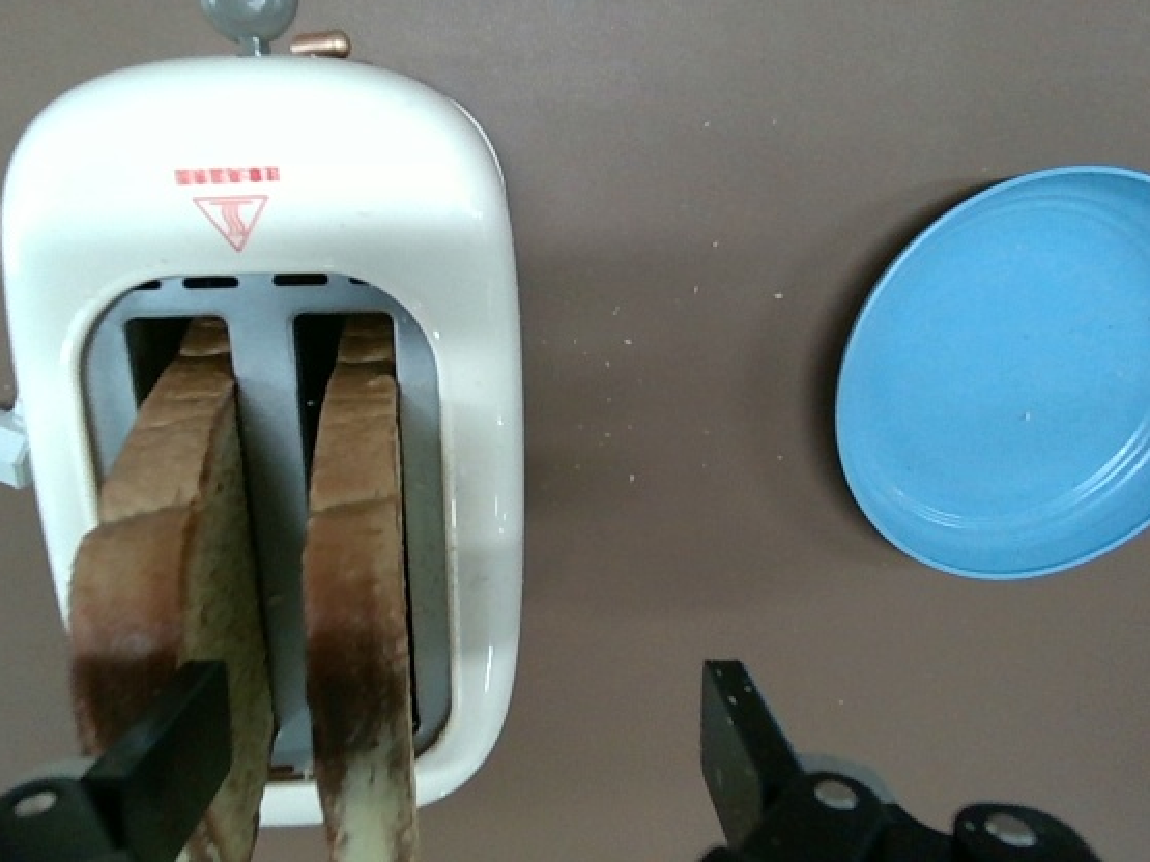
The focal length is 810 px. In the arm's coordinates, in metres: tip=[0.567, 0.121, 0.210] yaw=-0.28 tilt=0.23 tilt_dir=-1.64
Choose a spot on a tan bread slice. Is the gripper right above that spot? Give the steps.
Tan bread slice: pixel (357, 655)
Where the gripper would land: (469, 541)
Error right in the image ≈ -0.020 m
Error up in the image ≈ 0.017 m, ignoring height (the point only appears below the landing spot because of the viewpoint)
Image right, in the arm's axes = (cos(yaw), sin(yaw)) = (cos(-0.28), sin(-0.28)) = (0.961, -0.276)
Image up, in the arm's axes = (-sin(yaw), cos(yaw)) = (0.276, 0.961)
Move = error right × image right + error up × image up = -0.020 × (0.961, -0.276) + 0.017 × (0.276, 0.961) = (-0.015, 0.022) m
Goal = tip + move = (0.567, 0.121) + (-0.015, 0.022) = (0.552, 0.143) m
Distance to move = √((-0.015)² + 0.022²) = 0.027 m
Lined up (within 0.02 m)? 0.027 ≥ 0.02, so no
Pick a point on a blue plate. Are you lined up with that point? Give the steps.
Blue plate: pixel (1005, 415)
Where the gripper would land: (469, 541)
Error right in the image ≈ 0.259 m
Error up in the image ≈ -0.034 m, ignoring height (the point only appears above the landing spot because of the viewpoint)
Image right, in the arm's axes = (cos(yaw), sin(yaw)) = (cos(-0.28), sin(-0.28)) = (0.961, -0.276)
Image up, in the arm's axes = (-sin(yaw), cos(yaw)) = (0.276, 0.961)
Move = error right × image right + error up × image up = 0.259 × (0.961, -0.276) + (-0.034) × (0.276, 0.961) = (0.240, -0.104) m
Goal = tip + move = (0.567, 0.121) + (0.240, -0.104) = (0.807, 0.017) m
Distance to move = √(0.240² + (-0.104)²) = 0.262 m
Lined up (within 0.02 m)? 0.262 ≥ 0.02, so no
